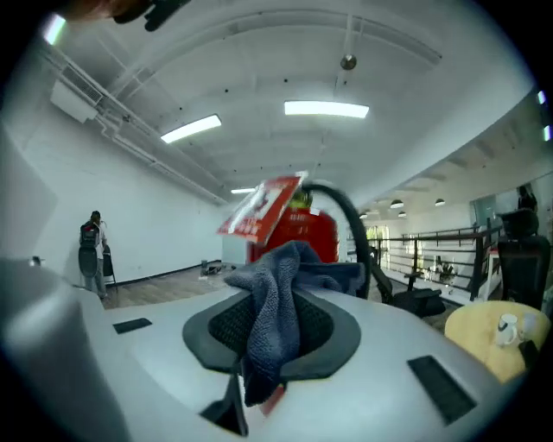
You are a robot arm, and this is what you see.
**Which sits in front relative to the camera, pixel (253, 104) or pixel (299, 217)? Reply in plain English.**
I'd say pixel (299, 217).

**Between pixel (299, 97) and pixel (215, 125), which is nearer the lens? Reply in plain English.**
Pixel (215, 125) is the nearer one.

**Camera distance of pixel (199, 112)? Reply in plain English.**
Approximately 2.16m.

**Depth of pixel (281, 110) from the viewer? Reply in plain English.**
It's 2.37m away.

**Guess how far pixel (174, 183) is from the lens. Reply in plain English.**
I'd estimate 3.38m.

